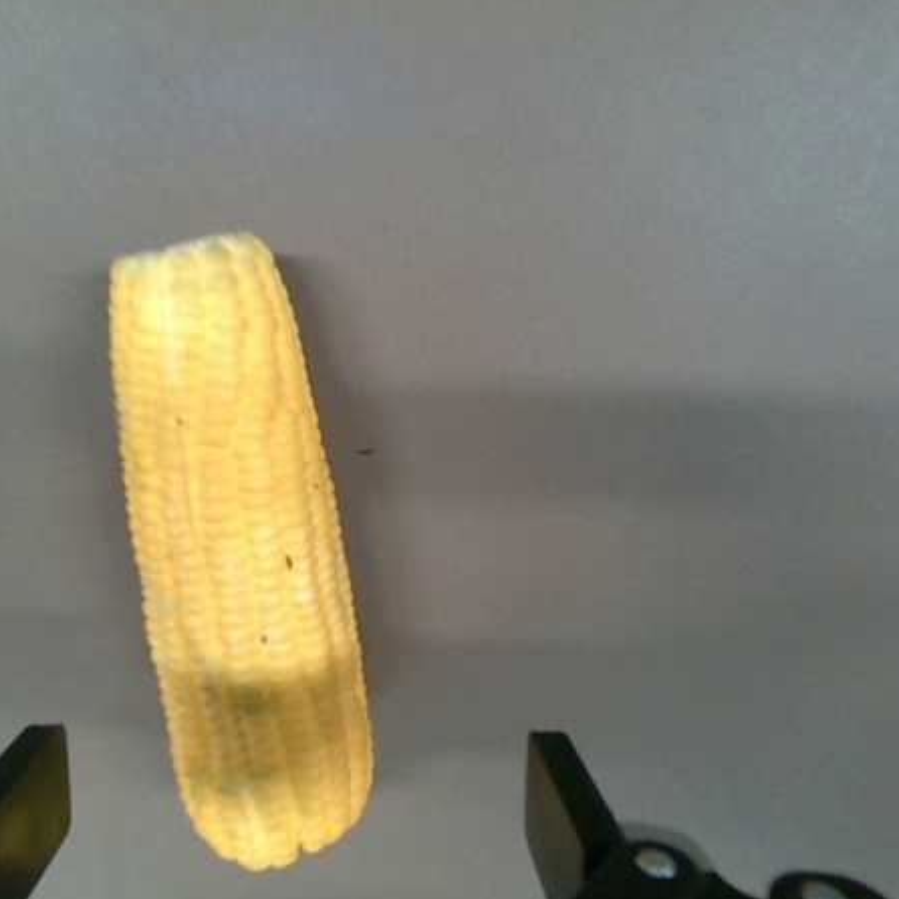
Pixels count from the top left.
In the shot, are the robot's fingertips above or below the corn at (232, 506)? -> below
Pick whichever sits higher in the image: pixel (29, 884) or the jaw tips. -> the jaw tips
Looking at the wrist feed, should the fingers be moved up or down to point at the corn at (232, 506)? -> up
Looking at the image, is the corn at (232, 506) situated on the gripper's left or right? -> left
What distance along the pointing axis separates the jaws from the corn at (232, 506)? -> roughly 0.5 centimeters
